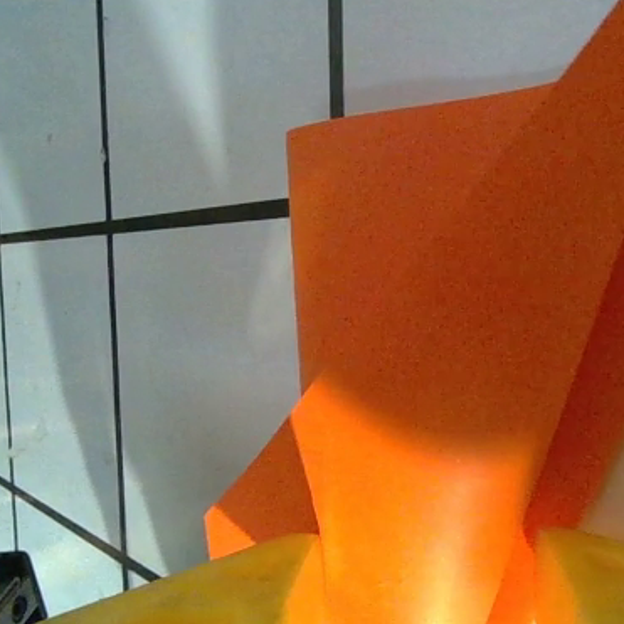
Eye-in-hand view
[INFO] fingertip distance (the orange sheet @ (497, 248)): 46 millimetres
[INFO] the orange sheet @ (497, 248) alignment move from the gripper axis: right 8 millimetres, up 45 millimetres
